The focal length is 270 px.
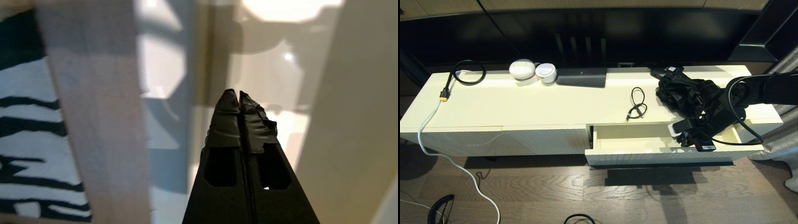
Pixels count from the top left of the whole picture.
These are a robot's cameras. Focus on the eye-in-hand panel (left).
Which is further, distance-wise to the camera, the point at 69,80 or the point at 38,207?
the point at 38,207

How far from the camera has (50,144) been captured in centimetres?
66.3

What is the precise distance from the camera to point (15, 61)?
563 millimetres

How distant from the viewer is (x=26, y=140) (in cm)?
66.3

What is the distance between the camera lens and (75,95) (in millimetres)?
594

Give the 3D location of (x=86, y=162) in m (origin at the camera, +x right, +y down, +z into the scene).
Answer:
(-0.280, 0.125, 0.685)

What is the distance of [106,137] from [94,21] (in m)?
0.259

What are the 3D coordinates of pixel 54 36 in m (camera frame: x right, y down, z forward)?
(-0.274, -0.144, 0.533)

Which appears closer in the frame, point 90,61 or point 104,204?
point 90,61

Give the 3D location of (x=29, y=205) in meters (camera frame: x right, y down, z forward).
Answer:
(-0.478, 0.265, 0.781)

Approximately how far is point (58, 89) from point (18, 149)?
8.63 inches

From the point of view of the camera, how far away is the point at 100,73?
1.845 ft

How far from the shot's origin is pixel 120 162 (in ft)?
2.214

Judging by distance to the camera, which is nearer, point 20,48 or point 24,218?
point 20,48

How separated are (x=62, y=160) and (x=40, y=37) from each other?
0.306 m

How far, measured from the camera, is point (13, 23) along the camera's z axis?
0.525 meters

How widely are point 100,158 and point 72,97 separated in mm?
169

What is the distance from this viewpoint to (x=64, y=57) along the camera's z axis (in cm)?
55.2

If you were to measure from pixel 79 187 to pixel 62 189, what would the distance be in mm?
50

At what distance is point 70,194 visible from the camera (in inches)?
29.30

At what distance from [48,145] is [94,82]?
22.3cm
